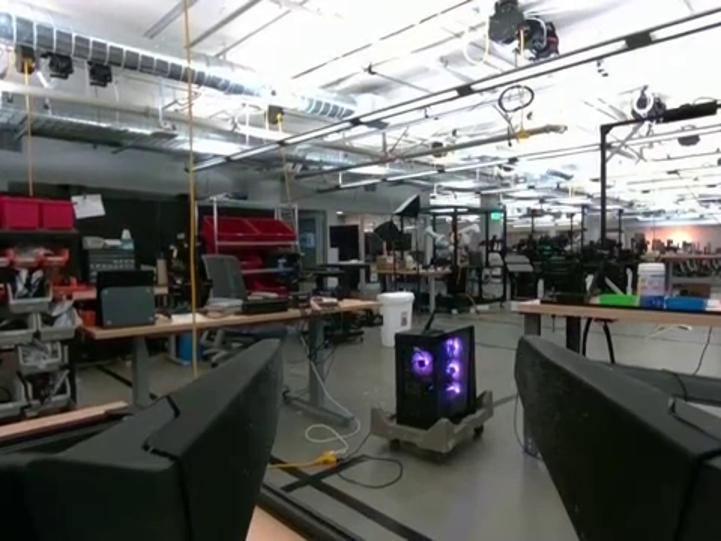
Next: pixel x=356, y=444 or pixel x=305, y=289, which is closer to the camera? Pixel x=356, y=444
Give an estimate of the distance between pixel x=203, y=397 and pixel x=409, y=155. 15.5 ft
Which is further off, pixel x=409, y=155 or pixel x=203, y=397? Pixel x=409, y=155
